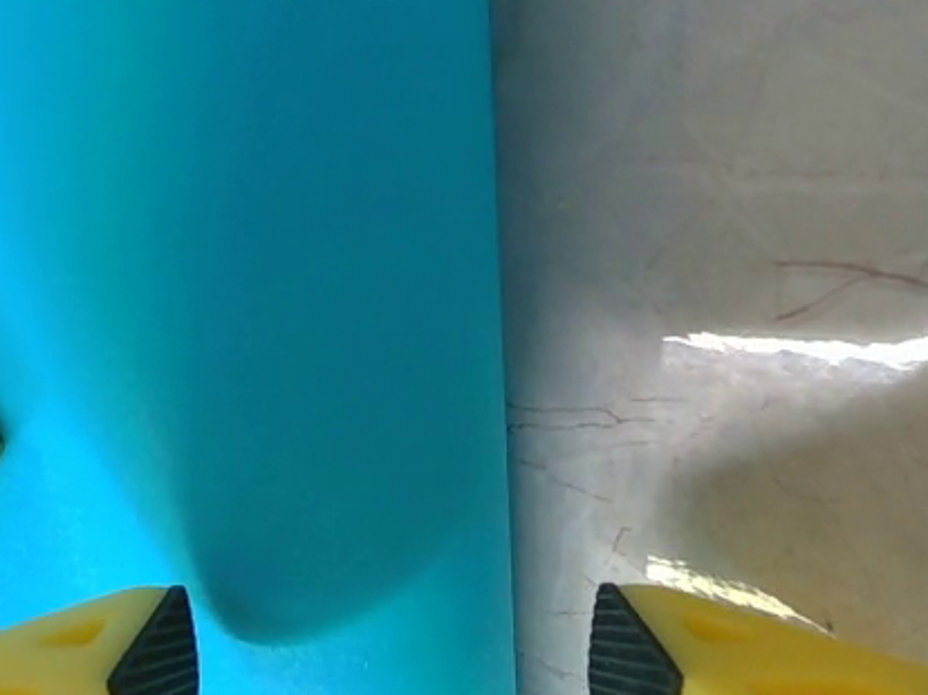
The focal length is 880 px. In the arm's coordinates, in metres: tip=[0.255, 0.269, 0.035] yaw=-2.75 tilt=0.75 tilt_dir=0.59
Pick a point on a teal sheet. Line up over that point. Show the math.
Teal sheet: at (131, 25)
Where the gripper would land: (460, 562)
Error right in the picture ≈ -0.031 m
Error up in the picture ≈ 0.057 m
Picture right, in the arm's axes = (cos(yaw), sin(yaw)) = (cos(-2.75), sin(-2.75)) = (-0.924, -0.382)
Picture up, in the arm's axes = (-sin(yaw), cos(yaw)) = (0.382, -0.924)
Move = error right * picture right + error up * picture up = -0.031 * (-0.924, -0.382) + 0.057 * (0.382, -0.924) = (0.050, -0.041) m
Goal = tip + move = (0.255, 0.269) + (0.050, -0.041) = (0.305, 0.228) m
Length of the move = sqrt(0.050^2 + (-0.041)^2) = 0.065 m
Lined up to begin with (within 0.02 m)? 0.065 >= 0.02, so no
